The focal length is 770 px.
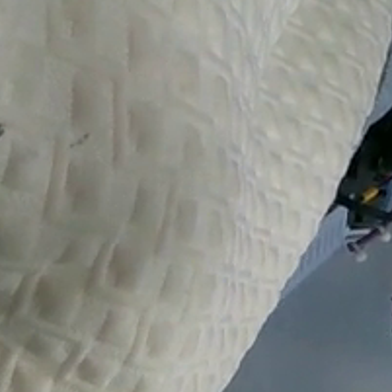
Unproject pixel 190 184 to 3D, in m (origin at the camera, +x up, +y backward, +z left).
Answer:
(0.003, -0.170, 0.001)

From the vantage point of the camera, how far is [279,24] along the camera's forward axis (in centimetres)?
22.9

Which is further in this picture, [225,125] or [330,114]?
[330,114]

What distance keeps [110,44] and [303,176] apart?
12.0 cm

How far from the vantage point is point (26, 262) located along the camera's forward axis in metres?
0.146

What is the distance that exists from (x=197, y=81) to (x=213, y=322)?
6.9 centimetres

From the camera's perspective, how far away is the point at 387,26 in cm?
28.7

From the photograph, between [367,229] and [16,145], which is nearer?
[16,145]

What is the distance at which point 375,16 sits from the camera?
10.98 inches

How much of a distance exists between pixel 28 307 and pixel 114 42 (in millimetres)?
55

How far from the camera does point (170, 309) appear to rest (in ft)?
0.586

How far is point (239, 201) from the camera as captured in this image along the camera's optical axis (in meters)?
0.196

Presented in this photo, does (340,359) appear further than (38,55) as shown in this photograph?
Yes

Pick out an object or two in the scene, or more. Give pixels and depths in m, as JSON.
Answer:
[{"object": "pillow", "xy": [82, 22], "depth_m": 0.138}]

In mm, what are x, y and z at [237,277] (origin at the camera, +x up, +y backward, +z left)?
(-23, -211, -11)

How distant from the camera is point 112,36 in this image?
5.68 inches

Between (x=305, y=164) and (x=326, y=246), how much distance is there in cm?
31.0

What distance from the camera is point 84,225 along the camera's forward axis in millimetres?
152
